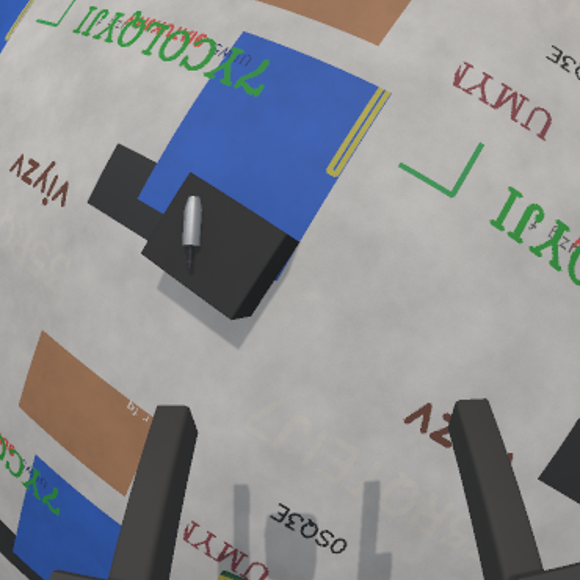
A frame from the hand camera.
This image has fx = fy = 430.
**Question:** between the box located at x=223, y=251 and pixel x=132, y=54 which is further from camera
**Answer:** Pixel x=132, y=54, I'd say.

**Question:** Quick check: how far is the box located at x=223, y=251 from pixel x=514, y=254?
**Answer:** That's roughly 184 millimeters.

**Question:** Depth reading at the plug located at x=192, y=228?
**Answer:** Maybe 242 millimeters.

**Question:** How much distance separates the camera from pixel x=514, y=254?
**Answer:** It's roughly 255 millimeters from the lens.

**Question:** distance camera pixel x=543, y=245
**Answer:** 251 millimeters, roughly.

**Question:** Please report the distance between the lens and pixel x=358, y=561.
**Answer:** Looks like 272 millimeters.

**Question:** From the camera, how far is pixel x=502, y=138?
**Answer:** It's 256 millimeters away.

